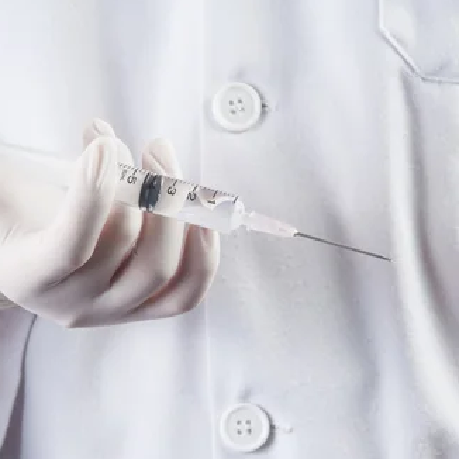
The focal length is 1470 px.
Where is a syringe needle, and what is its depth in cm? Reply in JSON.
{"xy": [344, 247], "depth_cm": 52.0}
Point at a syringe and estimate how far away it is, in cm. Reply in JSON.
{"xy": [147, 190], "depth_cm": 48.4}
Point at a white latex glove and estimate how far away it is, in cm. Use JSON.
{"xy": [62, 235], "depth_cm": 46.2}
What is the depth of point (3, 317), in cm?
57.8
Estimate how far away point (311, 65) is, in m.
0.526
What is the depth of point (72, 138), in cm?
55.1
